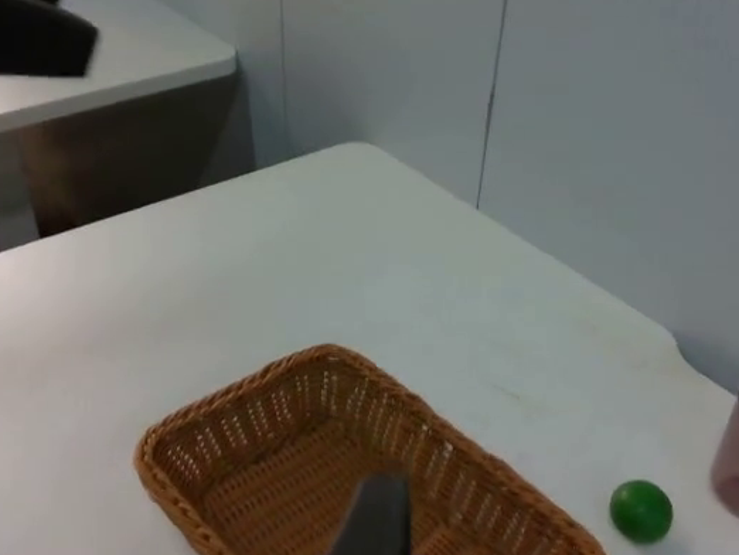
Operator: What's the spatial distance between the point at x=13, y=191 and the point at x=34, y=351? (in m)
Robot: Roughly 0.547 meters.
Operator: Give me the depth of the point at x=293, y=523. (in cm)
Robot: Roughly 62.1 centimeters.
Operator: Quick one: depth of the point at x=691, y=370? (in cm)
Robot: Roughly 79.9 centimeters.
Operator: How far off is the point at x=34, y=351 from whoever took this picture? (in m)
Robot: Roughly 0.768 meters.
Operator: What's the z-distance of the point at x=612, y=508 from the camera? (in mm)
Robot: Roughly 637 millimeters.
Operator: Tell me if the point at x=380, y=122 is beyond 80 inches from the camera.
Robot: No.
